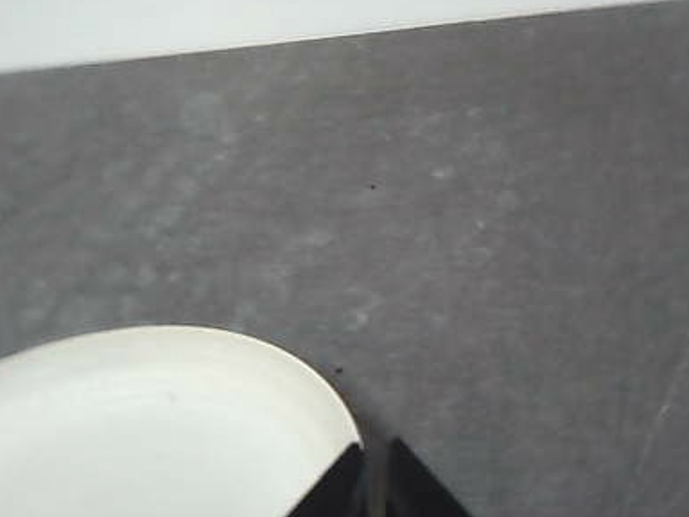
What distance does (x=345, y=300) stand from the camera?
360mm

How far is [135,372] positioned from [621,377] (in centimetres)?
18.7

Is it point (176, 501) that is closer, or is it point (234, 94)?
point (176, 501)

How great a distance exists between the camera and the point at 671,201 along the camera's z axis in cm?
37.9

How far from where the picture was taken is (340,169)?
475 mm

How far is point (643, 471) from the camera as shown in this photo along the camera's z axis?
0.824 ft

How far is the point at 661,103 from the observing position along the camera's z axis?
18.54 inches

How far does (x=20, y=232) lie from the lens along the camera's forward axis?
47.9cm

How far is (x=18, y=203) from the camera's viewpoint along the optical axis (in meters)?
0.51

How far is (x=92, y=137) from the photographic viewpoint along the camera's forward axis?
590 millimetres

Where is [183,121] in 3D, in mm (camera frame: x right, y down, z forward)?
(-115, -98, 586)

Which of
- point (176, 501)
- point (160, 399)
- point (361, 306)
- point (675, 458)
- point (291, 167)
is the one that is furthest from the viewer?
point (291, 167)

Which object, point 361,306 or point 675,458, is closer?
point 675,458

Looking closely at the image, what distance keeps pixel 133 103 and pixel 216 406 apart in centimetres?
38.8

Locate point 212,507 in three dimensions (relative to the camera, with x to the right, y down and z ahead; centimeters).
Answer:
(-4.4, 8.3, 27.0)

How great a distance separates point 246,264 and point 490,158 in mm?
151

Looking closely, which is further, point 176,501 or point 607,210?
point 607,210

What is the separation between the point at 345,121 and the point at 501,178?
0.467 ft

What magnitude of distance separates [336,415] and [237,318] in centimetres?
10.8

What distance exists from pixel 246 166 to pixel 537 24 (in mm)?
273

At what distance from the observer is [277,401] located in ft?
0.96

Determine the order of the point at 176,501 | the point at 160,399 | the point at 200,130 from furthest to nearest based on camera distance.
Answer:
the point at 200,130 > the point at 160,399 > the point at 176,501

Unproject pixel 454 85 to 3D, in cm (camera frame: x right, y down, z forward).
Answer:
(7.5, -11.8, 55.3)
